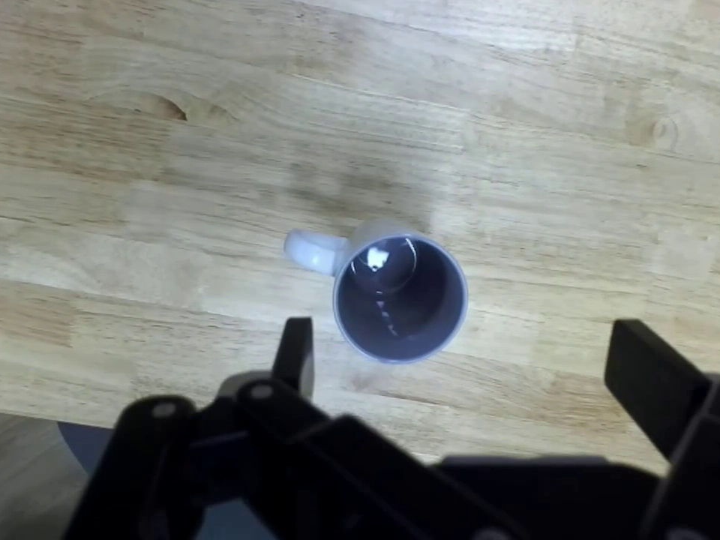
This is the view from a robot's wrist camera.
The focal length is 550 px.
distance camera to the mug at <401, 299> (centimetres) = 44.2
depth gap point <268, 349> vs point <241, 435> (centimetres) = 36.5
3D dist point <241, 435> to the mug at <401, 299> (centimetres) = 33.5
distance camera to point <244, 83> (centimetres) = 42.6
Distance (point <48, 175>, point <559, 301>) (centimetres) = 43.5
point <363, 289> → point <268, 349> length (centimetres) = 10.3
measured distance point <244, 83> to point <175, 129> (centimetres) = 6.5
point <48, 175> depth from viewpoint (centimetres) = 43.5
